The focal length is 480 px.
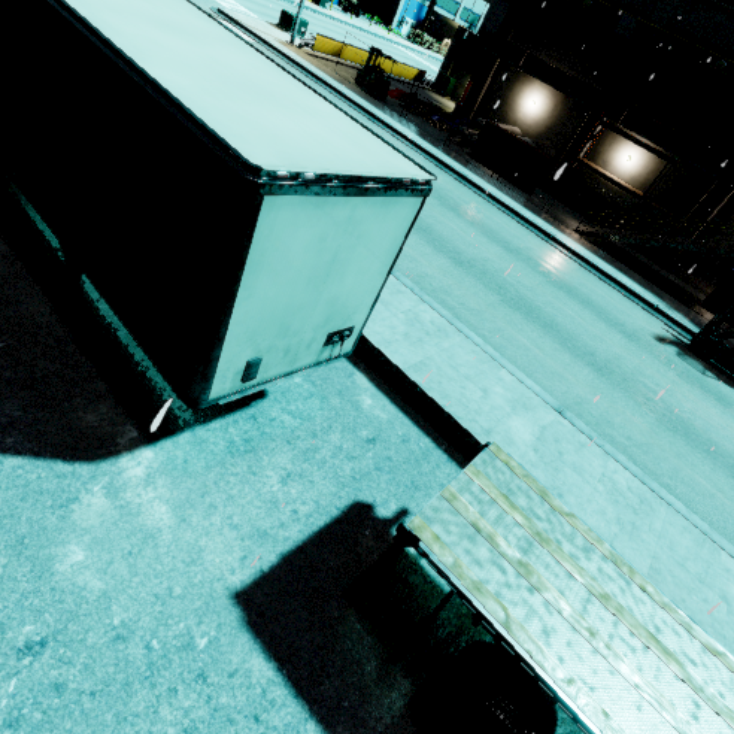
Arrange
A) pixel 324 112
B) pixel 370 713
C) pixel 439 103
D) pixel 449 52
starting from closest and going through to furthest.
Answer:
pixel 370 713 < pixel 324 112 < pixel 439 103 < pixel 449 52

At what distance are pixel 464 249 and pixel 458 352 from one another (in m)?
6.49

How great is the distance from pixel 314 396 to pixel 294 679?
13.3 ft

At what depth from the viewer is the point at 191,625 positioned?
16.4ft

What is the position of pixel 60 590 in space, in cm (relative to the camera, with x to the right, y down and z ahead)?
(-286, 208, 472)

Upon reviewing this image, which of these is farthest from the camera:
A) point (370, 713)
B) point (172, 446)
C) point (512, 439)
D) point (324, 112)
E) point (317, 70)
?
point (317, 70)

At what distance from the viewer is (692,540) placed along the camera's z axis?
8.27 meters

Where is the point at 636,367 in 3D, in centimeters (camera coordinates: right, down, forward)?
(788, 0, 1357)

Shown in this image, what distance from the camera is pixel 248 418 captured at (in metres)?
7.18

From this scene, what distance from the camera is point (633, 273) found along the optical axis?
20351 millimetres

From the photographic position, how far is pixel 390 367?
8.86 m

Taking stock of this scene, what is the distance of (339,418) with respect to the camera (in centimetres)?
788

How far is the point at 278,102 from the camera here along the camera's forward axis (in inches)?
212

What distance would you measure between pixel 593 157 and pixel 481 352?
79.3 ft

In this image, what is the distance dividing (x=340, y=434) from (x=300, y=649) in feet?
10.2

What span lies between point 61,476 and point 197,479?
1.44 meters

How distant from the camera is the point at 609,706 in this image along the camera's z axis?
13.9ft

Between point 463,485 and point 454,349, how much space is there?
15.6ft

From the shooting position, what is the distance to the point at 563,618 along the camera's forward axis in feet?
15.5

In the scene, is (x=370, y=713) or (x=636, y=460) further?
(x=636, y=460)

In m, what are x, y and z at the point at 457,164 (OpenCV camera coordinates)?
(4.40, -9.80, 22.48)

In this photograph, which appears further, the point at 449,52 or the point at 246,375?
the point at 449,52

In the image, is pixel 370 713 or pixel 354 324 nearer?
pixel 370 713
